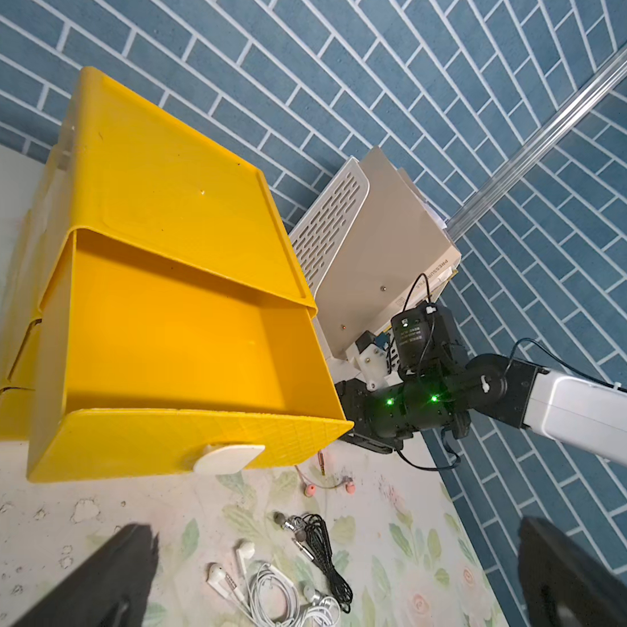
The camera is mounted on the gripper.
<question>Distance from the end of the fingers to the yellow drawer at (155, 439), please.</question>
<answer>14 centimetres</answer>
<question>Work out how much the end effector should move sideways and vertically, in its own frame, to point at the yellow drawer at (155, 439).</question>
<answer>left by 9 centimetres / down by 6 centimetres</answer>
